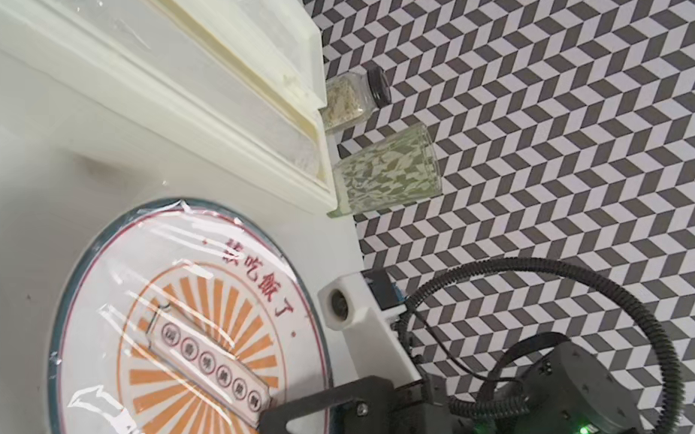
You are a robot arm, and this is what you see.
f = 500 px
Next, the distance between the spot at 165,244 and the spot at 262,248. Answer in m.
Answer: ~0.066 m
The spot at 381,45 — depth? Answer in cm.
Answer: ~83.6 cm
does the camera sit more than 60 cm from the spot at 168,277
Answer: No
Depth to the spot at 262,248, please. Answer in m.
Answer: ~0.295 m
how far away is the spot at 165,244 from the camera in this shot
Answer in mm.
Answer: ~243 mm
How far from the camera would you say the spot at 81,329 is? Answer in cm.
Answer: ~18.9 cm
